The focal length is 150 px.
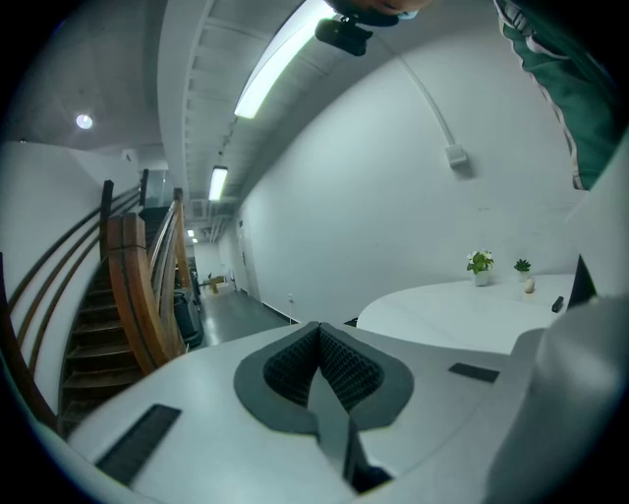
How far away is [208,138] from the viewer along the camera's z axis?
1.389 meters

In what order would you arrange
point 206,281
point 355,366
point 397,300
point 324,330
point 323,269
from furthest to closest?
point 206,281 > point 323,269 > point 397,300 > point 324,330 > point 355,366

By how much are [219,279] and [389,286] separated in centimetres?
542.5

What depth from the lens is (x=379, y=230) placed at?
863 millimetres

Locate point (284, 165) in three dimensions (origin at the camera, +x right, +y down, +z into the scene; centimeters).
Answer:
(-36.8, -97.7, 156.0)

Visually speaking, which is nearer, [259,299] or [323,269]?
[323,269]

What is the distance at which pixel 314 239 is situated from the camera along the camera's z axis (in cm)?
134.0

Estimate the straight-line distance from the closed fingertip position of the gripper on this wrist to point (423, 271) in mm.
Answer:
815

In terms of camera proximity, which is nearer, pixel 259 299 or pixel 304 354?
pixel 304 354

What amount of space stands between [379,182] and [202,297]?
16.635 ft

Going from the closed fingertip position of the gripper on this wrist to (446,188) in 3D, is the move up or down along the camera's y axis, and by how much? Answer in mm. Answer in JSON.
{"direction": "up", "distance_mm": 352}

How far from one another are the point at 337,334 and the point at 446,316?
18.61 inches

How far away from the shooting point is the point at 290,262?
5.632ft

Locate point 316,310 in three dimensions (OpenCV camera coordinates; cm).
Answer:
(0.5, 61.3, 146.0)

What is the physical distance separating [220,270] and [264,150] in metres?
4.299

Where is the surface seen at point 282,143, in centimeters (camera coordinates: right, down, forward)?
(-40.7, -129.2, 154.0)

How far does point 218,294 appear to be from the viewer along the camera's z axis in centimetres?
400.3

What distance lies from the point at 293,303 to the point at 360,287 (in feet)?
3.500

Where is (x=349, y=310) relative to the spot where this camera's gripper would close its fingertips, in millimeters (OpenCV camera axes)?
(256, 428, 1024)

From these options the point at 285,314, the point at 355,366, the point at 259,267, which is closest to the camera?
the point at 355,366

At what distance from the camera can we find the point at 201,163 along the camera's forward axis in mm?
1821

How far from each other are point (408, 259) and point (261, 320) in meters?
2.241

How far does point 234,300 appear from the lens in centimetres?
334.5

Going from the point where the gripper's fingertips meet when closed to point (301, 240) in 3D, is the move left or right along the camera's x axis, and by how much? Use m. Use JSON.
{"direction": "left", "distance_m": 0.163}

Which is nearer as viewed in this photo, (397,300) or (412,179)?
(397,300)

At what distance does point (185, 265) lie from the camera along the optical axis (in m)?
1.974

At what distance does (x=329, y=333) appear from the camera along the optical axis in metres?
0.091
